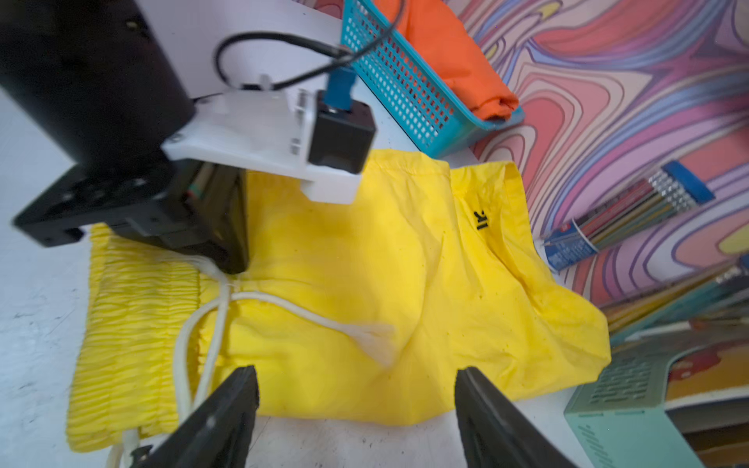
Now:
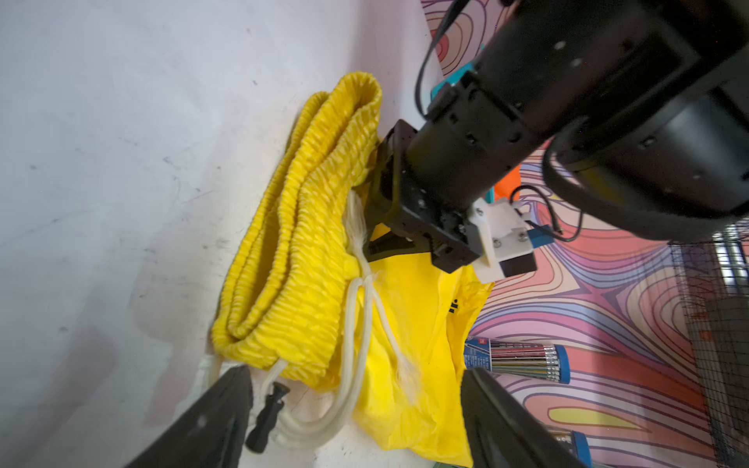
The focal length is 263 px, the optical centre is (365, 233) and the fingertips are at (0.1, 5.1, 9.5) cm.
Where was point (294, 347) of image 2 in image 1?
[130, 413]
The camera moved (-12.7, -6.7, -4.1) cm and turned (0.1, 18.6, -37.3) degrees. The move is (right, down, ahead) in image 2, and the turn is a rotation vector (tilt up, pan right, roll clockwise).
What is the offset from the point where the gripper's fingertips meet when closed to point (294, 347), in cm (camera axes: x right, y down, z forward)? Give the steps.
In image 1: (130, 413)
Lens distortion: small
Corrected for the turn = (130, 413) rotated by (-0.1, -18.6, 37.3) degrees = (-222, 196)
Disparity in x = -222 − 294 = -516 px
Pixels from centre = -222 − 365 = -587 px
Depth = (focal length × move right − pixels from centre × move ahead) ÷ disparity = (263 × (-12.7) − (-587) × (-4.1)) ÷ (-516) = (-3340.1 − 2406.7) ÷ (-516) = -5746.8 ÷ (-516) = 11.1 cm
Right of the camera ≈ -3.0 cm
Down from the camera ≈ 4.5 cm
From the fingertips = (right, down, depth) − fingertips = (-3.0, 4.5, 11.1) − (0.1, 5.1, 9.5) = (-3.1, -0.6, 1.6) cm
Is that point where the fingertips would close? no
